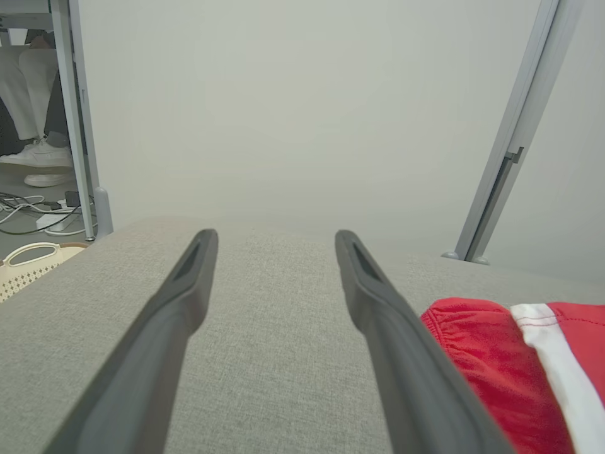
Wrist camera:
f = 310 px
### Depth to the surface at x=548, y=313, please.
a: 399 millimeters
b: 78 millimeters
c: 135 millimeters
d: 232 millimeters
d

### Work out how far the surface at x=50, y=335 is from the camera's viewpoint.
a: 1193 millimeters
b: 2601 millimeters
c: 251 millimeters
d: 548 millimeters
c

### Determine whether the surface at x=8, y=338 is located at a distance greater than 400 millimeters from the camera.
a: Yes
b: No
b

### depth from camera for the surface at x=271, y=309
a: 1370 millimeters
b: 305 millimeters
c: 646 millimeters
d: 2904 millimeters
b

